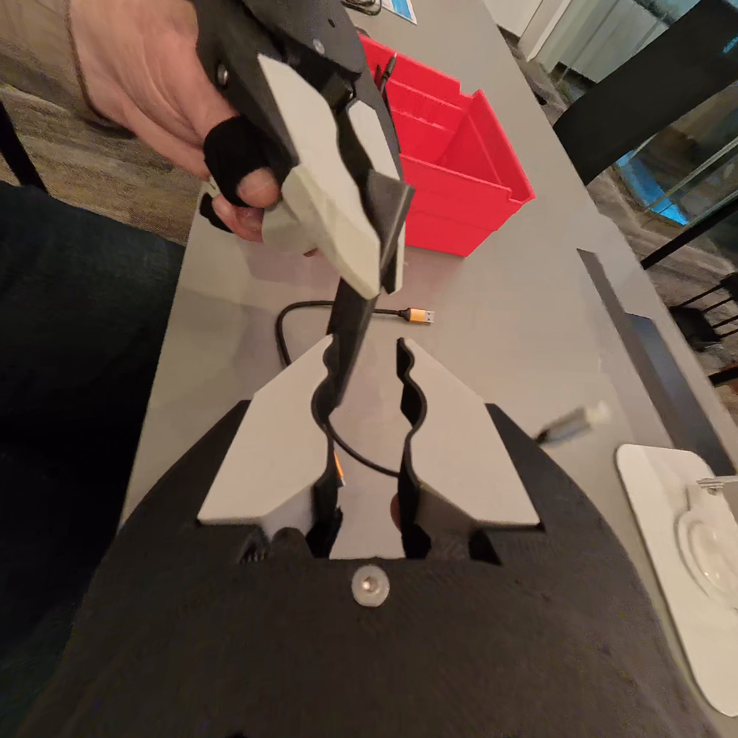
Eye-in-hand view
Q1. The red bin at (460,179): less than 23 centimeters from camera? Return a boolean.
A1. false

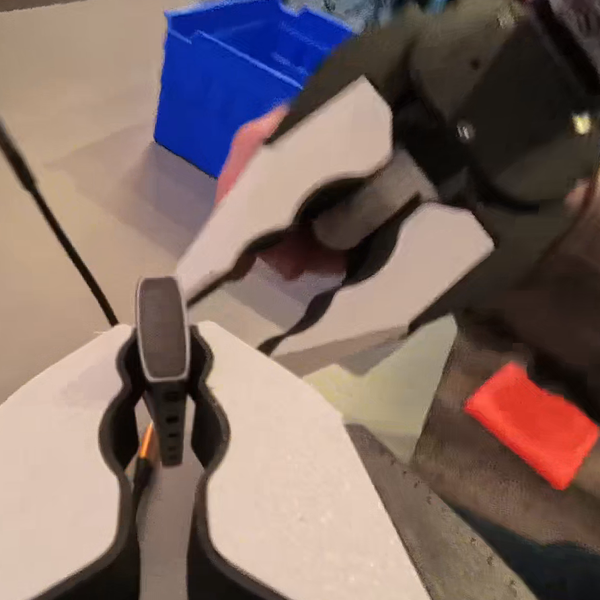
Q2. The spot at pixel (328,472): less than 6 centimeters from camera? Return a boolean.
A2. false

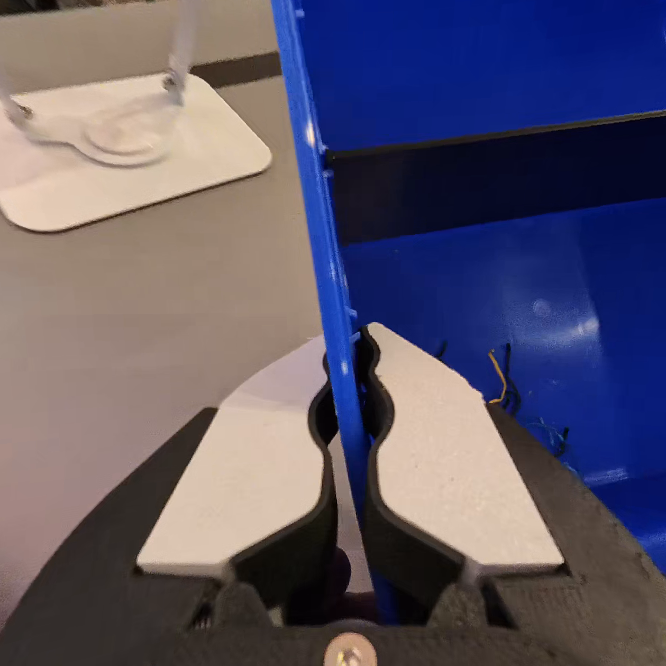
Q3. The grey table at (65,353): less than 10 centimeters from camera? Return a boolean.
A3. false

